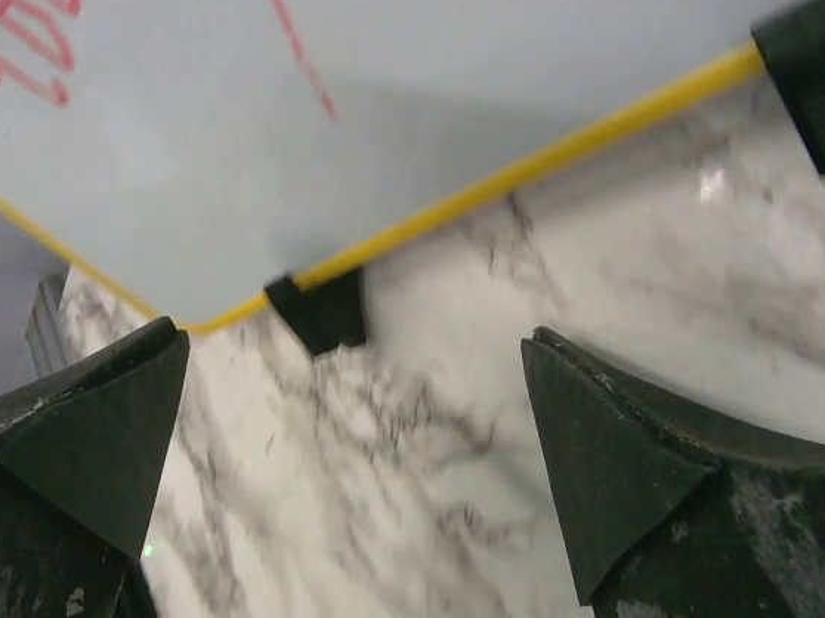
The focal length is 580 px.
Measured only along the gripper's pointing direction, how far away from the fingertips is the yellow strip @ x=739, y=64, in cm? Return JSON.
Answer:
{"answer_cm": 1.7}
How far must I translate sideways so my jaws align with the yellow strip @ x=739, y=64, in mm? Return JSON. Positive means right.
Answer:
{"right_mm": 75}
